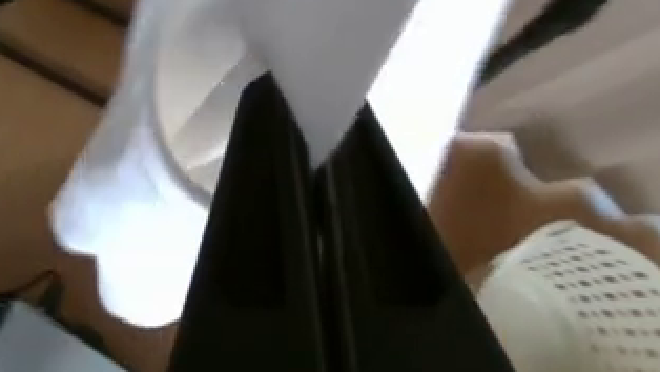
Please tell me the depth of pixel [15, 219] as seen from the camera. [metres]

1.21

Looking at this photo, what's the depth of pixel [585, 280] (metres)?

1.28

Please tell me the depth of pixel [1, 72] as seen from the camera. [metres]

1.26

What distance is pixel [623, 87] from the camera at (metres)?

1.10

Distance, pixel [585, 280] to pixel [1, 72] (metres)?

1.15

